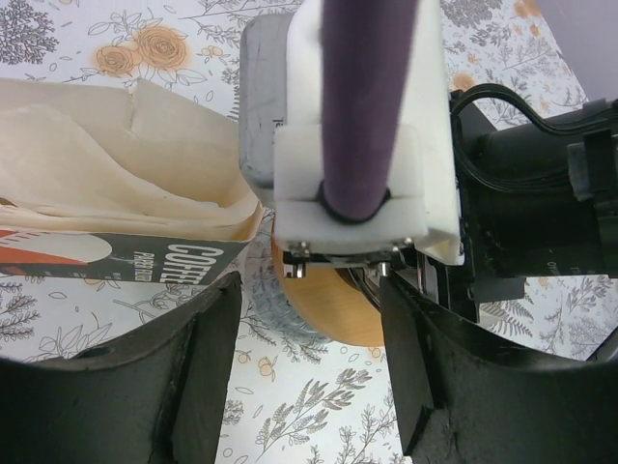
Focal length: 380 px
Check: the dripper @ (323, 309) nearer than 4 inches to camera? True or false?
false

Could you check which is nearer to the camera, the orange carton @ (106, 256) or the point at (534, 237)?
It's the point at (534, 237).

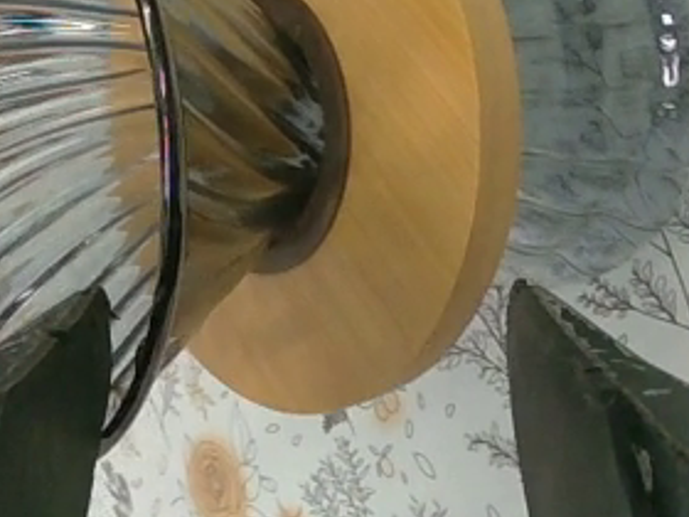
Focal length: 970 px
Check: the point at (481, 171) nearer than 9 inches to camera? True or false?
true

Could you check which is nearer to the camera, the tan round collar @ (370, 89) or the point at (151, 432)?
It's the tan round collar @ (370, 89).

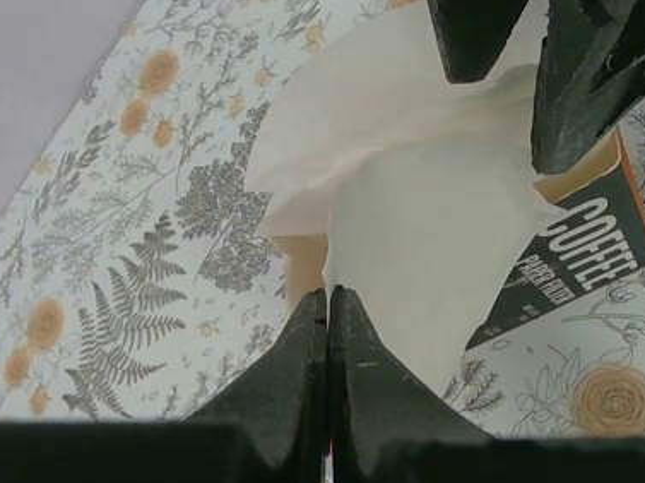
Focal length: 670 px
Check: the coffee filter @ (413, 209) nearer than 3 inches to camera? True or false?
false

Could you check which is nearer to the camera, the orange carton @ (587, 259) or the point at (421, 43)?
It's the point at (421, 43).

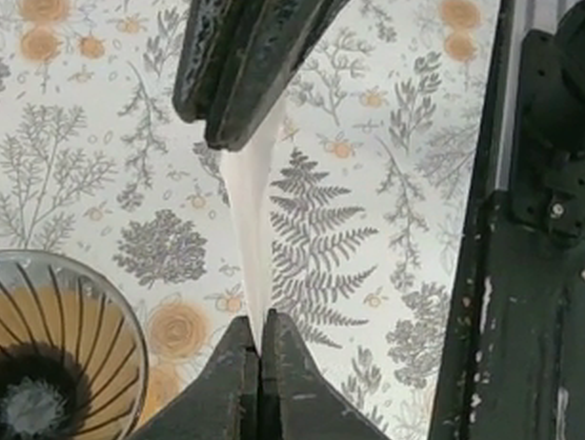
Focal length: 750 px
Check: the dripper @ (10, 380) nearer than 30 inches to camera? True or false?
true

Could you check which is nearer to the camera, the point at (454, 63) or the point at (220, 189)?
It's the point at (220, 189).

